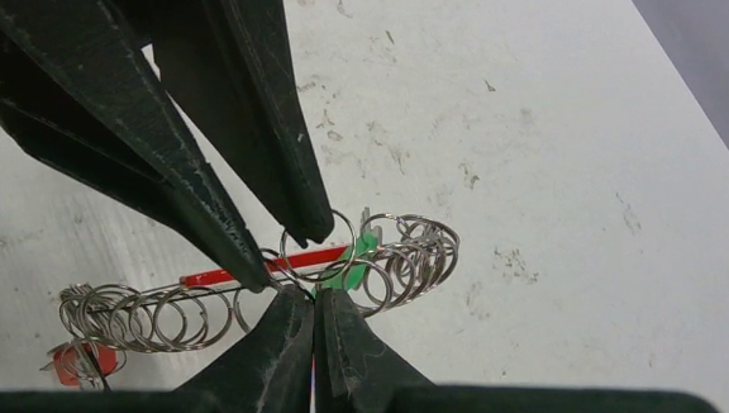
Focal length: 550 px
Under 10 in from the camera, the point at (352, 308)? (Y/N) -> Y
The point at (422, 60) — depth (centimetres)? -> 43.1 cm
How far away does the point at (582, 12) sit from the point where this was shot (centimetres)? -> 57.4 cm
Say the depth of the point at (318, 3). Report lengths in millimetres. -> 405 mm
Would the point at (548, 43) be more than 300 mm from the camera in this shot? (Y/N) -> Y
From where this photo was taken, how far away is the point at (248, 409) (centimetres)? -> 6.7 cm
